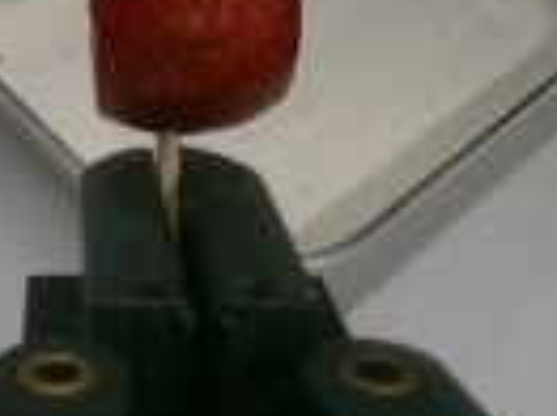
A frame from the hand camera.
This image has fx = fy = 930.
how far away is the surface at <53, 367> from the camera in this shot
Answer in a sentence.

The surface at <53, 367> appears at a camera distance of 2.8in.

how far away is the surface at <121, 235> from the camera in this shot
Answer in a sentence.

The surface at <121, 235> appears at a camera distance of 3.4in.

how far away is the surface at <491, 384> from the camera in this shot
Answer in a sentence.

The surface at <491, 384> appears at a camera distance of 6.9in.

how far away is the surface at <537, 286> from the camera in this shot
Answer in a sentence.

The surface at <537, 286> appears at a camera distance of 7.6in.

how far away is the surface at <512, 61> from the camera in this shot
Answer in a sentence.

The surface at <512, 61> appears at a camera distance of 9.0in.

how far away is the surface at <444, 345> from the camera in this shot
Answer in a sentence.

The surface at <444, 345> appears at a camera distance of 7.0in.

